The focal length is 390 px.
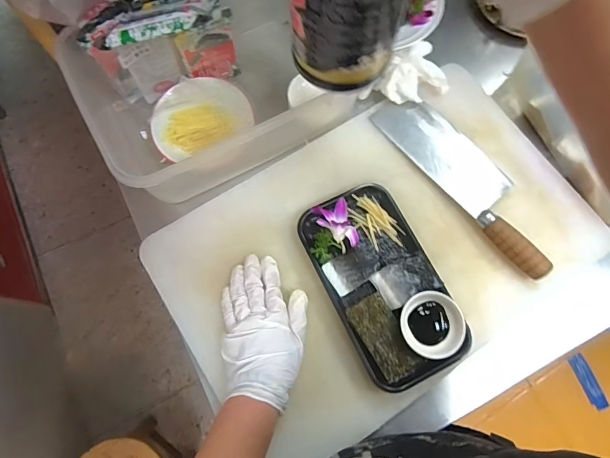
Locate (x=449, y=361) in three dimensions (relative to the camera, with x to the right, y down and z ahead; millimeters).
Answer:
(165, 151, 450)

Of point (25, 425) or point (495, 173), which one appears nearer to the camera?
point (495, 173)

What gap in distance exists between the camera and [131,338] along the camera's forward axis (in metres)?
1.233

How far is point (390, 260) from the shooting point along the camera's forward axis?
49.1 centimetres

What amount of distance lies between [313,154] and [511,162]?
10.81 inches

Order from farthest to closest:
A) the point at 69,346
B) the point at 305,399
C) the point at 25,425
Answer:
the point at 69,346 → the point at 25,425 → the point at 305,399

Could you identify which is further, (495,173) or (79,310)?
(79,310)

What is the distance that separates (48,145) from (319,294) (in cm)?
128.7

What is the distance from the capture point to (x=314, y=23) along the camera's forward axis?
321 millimetres

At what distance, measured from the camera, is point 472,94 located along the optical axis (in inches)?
21.98

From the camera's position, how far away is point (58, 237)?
125.2 centimetres

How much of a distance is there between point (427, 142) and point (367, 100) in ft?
0.368

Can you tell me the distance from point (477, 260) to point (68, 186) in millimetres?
1268

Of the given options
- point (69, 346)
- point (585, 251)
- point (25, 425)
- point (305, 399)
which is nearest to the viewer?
point (305, 399)

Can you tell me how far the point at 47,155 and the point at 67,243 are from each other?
1.036ft

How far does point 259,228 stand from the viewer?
51.1cm

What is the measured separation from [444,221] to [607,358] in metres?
1.074

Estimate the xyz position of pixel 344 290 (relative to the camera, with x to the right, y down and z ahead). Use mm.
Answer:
(48, 74, 476)

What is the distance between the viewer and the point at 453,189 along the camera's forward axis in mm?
528

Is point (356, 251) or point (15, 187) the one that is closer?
point (356, 251)

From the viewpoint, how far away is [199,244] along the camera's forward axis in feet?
1.638

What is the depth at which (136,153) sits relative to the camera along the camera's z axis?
1.807 ft

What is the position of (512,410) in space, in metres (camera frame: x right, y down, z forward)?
(0.636, 0.556, 1.207)
